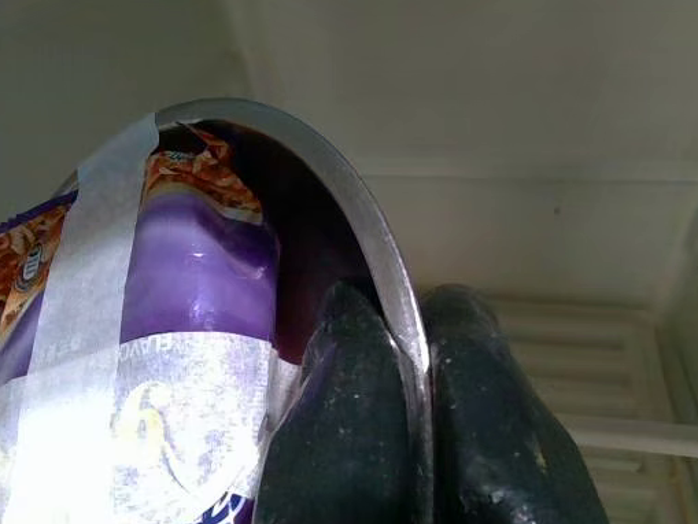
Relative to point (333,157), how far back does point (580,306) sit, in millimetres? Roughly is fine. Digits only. 353
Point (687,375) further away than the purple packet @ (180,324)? Yes.
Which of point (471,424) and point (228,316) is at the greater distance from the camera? point (228,316)
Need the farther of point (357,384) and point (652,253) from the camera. point (652,253)
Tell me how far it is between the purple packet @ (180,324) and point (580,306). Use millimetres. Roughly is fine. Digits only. 421
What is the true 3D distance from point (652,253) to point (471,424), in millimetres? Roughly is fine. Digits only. 408
